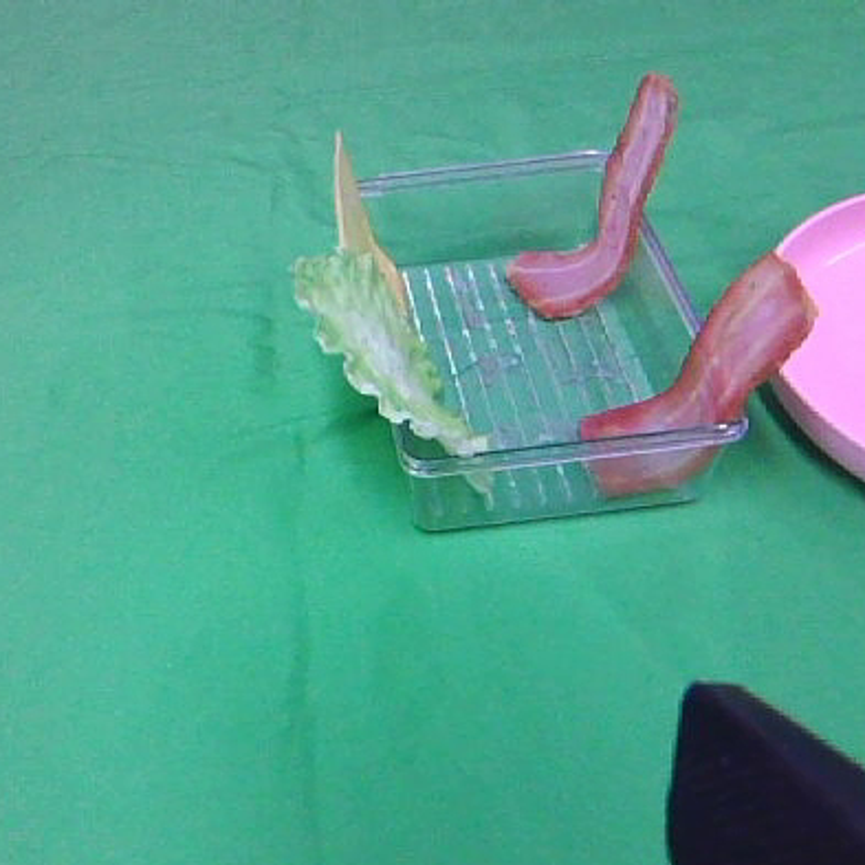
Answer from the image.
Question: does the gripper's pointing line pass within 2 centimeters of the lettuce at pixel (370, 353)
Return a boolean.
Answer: false

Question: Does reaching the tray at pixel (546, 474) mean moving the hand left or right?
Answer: right

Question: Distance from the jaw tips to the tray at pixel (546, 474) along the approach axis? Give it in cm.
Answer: roughly 29.7 centimeters

